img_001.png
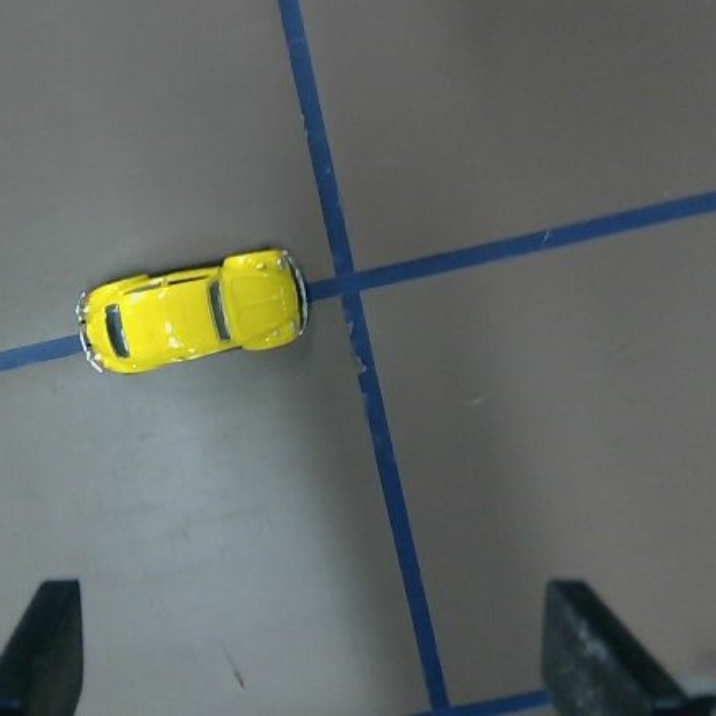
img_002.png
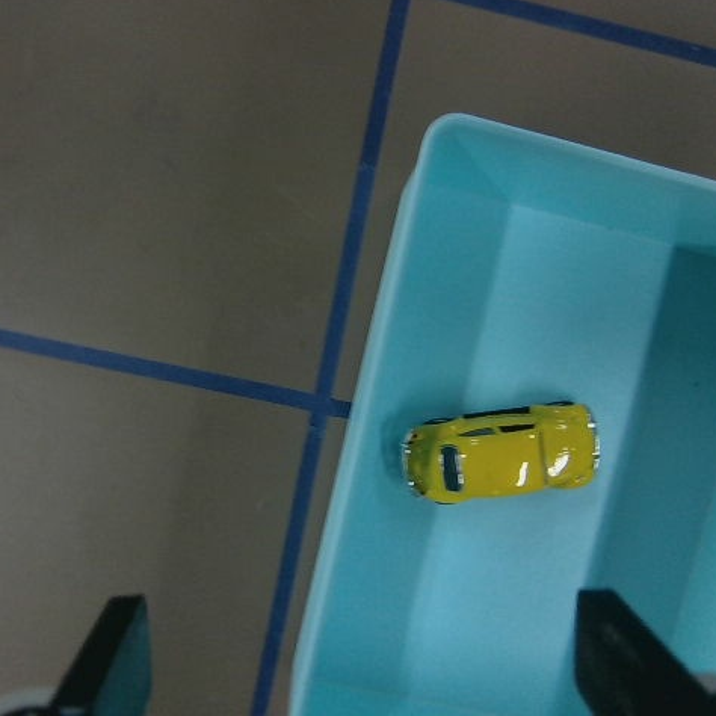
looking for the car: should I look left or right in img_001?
left
